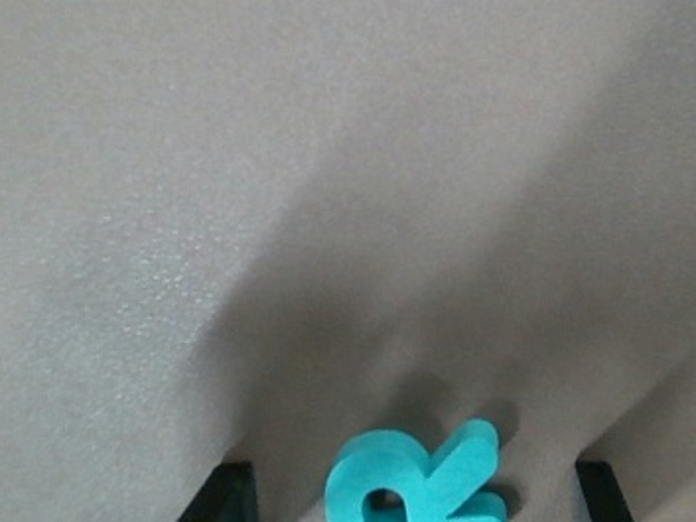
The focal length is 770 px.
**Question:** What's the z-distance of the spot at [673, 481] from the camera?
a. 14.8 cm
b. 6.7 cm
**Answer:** a

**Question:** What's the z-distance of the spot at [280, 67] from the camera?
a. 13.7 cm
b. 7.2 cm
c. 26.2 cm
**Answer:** a

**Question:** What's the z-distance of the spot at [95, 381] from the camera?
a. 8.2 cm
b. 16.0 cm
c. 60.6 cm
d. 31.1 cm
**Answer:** b

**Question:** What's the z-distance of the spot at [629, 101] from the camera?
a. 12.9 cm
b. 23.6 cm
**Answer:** a

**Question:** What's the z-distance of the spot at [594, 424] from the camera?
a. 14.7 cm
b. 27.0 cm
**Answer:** a

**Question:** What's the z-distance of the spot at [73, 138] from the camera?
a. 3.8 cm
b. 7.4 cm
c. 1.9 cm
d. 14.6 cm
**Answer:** d

